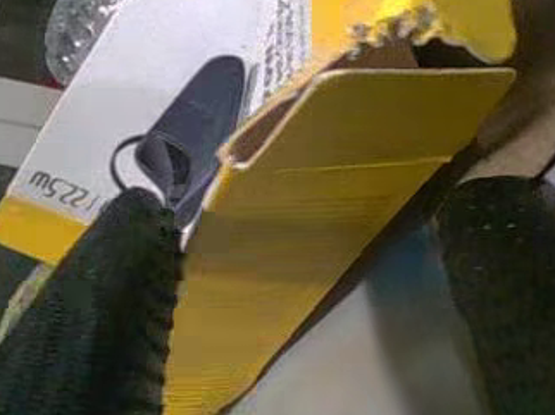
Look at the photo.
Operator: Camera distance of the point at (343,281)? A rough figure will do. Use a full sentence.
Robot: The distance from the camera to the point at (343,281) comes out to 14 centimeters.
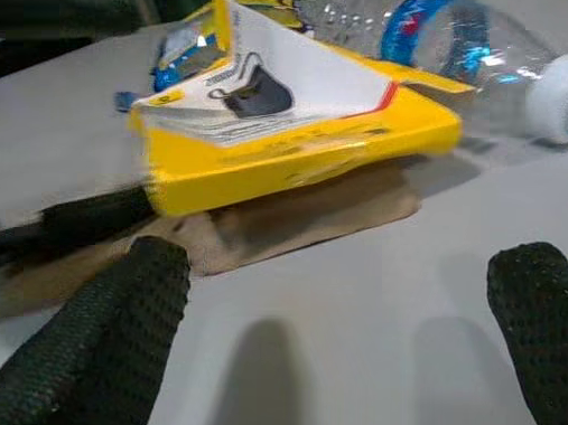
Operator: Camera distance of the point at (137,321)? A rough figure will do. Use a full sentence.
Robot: The distance from the camera to the point at (137,321) comes out to 7 centimeters.
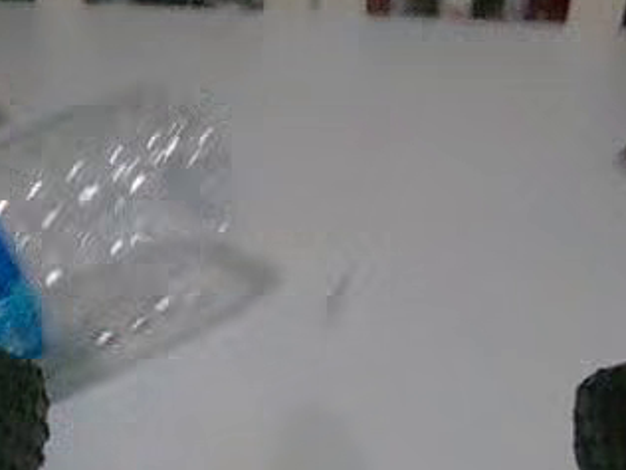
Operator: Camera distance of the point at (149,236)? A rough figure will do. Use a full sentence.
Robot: The distance from the camera to the point at (149,236) comes out to 20 centimeters.
